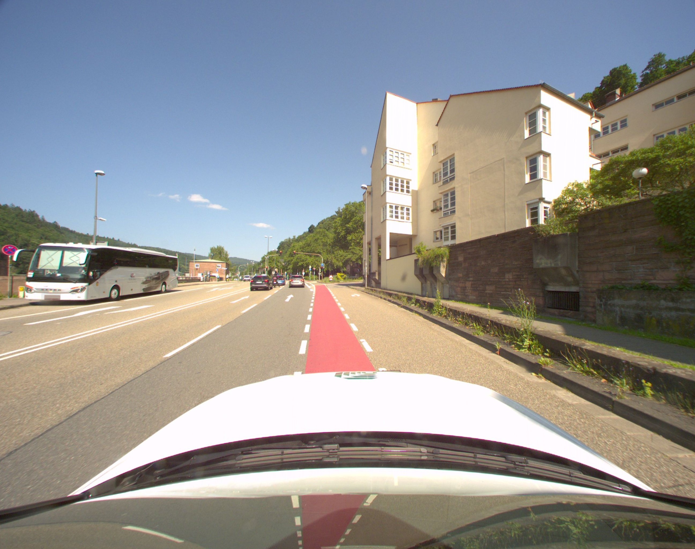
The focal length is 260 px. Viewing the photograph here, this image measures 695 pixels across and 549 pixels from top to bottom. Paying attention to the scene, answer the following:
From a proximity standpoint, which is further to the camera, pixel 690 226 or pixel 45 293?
pixel 45 293

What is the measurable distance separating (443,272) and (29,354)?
1485cm

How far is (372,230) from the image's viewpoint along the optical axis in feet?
94.9

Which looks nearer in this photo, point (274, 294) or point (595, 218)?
point (595, 218)

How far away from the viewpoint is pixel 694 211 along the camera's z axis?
552 cm

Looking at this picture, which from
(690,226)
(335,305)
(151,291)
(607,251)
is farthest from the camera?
(151,291)

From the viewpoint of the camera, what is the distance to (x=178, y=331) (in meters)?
7.49

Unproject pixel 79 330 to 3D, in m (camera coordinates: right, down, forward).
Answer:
(-8.14, 1.71, 7.75)

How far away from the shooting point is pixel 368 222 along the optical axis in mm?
30610

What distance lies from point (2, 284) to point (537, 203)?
104 ft

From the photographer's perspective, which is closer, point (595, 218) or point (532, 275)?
point (595, 218)

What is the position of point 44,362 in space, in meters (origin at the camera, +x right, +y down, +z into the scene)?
(-5.79, 1.65, 4.89)

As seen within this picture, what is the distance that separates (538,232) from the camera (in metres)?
8.81

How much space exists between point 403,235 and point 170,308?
821 inches

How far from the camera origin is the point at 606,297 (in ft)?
21.4

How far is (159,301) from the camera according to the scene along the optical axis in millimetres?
16982

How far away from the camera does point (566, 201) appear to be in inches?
566

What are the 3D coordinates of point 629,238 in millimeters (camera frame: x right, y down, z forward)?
(7060, -869, 6634)

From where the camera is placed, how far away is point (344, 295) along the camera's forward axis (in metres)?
19.3

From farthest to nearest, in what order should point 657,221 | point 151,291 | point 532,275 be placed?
point 151,291 > point 532,275 > point 657,221

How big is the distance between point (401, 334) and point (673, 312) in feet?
18.2

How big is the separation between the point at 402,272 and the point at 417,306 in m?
9.72

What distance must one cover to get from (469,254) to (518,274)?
3.04m
